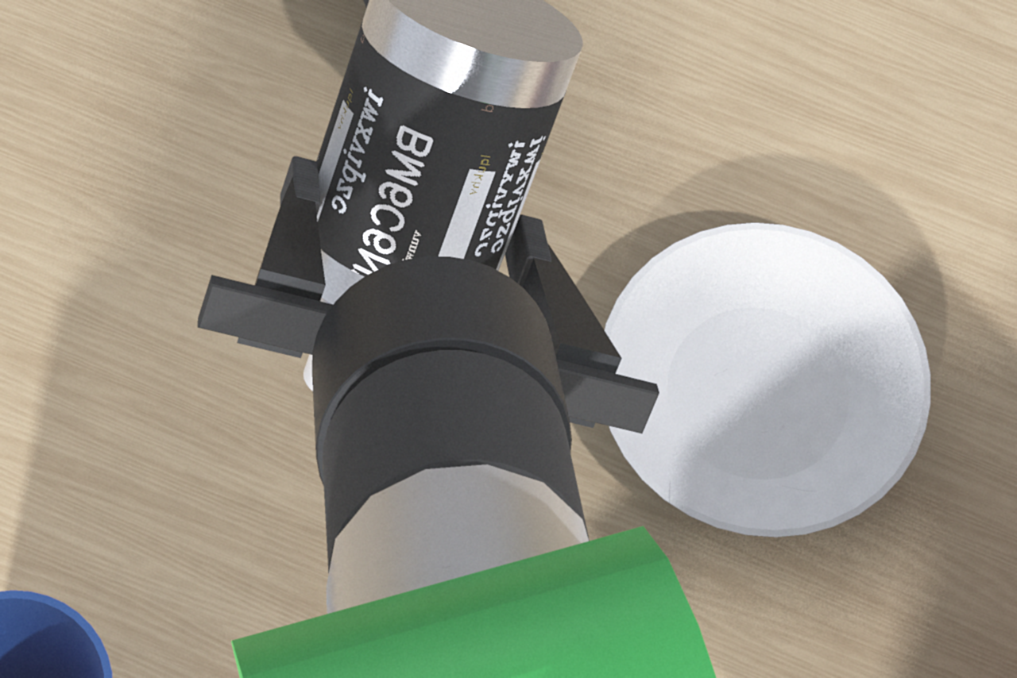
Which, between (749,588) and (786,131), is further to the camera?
(786,131)

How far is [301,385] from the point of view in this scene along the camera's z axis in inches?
40.71

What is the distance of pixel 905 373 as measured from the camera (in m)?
1.030

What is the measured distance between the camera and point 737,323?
105.1 cm

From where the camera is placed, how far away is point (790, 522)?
1001 mm

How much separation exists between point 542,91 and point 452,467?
17.3cm

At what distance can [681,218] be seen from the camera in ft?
3.515

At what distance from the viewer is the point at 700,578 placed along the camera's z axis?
3.323 ft

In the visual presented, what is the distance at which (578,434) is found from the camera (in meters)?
1.033

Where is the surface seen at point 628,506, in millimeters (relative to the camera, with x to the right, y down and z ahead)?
(51, 70, 1022)

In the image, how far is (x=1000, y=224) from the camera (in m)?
1.079

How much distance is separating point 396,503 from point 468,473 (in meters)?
0.018

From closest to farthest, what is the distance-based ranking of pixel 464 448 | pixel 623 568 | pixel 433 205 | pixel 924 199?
pixel 623 568
pixel 464 448
pixel 433 205
pixel 924 199

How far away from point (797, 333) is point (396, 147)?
1.260ft

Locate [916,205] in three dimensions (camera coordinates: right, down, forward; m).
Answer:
(0.181, -0.059, 1.080)

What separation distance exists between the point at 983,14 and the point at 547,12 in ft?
1.443
